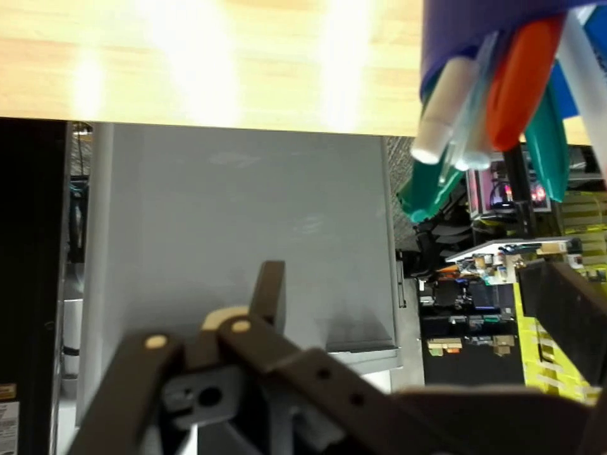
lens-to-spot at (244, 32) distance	0.28 metres.
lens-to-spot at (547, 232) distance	3.38 metres.
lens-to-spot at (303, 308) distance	1.46 metres.
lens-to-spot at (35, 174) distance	0.70 metres.
